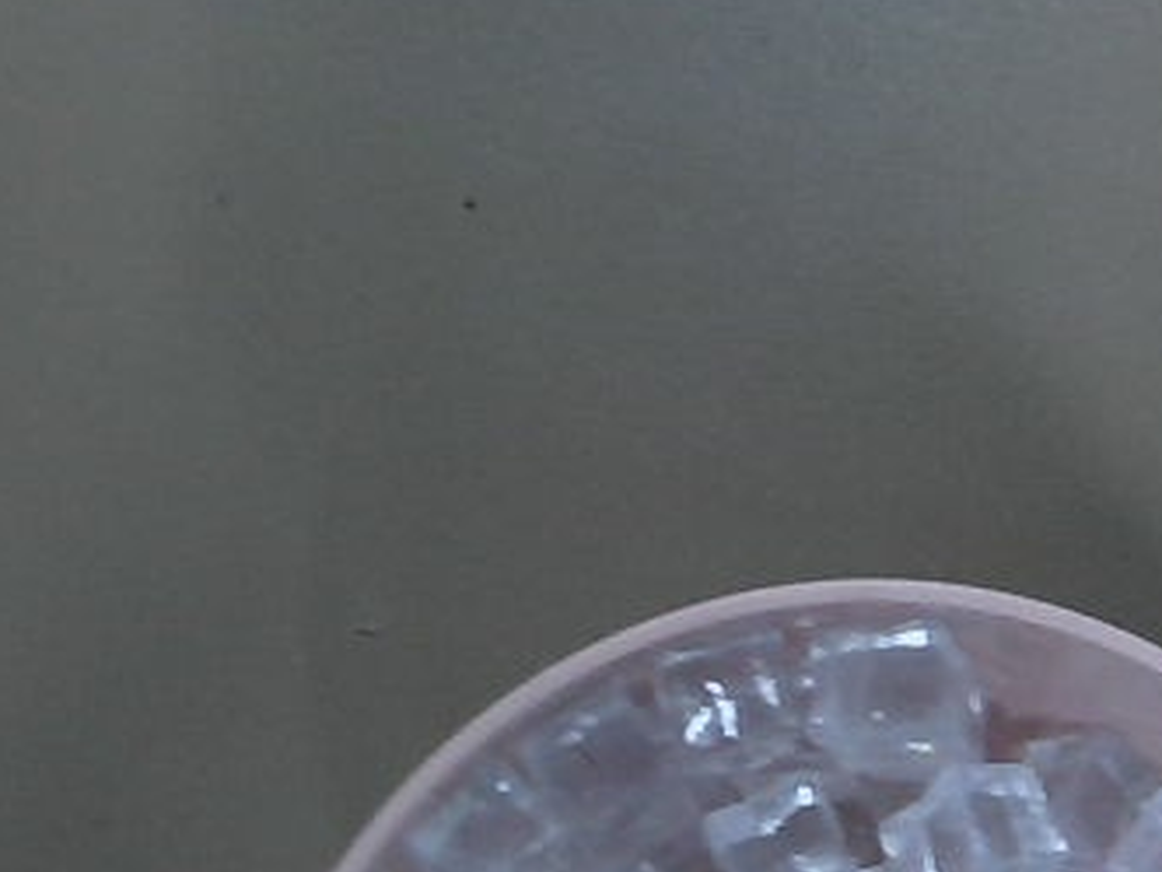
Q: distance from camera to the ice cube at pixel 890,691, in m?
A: ~0.276 m
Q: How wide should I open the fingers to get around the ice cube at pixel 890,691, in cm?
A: ~3.0 cm
